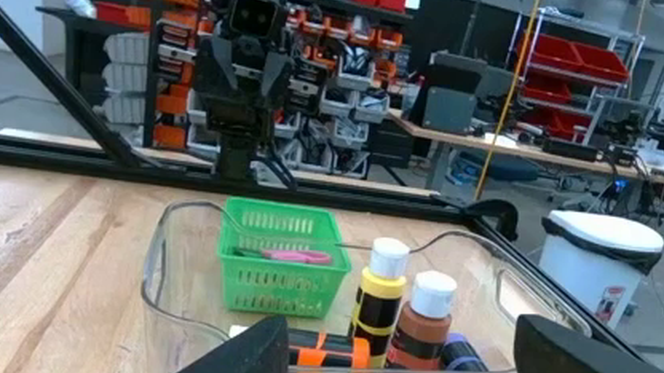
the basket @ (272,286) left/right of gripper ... Left
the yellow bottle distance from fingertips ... 26.6 centimeters
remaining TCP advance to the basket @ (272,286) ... 30.1 centimeters
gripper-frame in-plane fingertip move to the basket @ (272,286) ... 7.7 centimeters left and 13.0 centimeters down
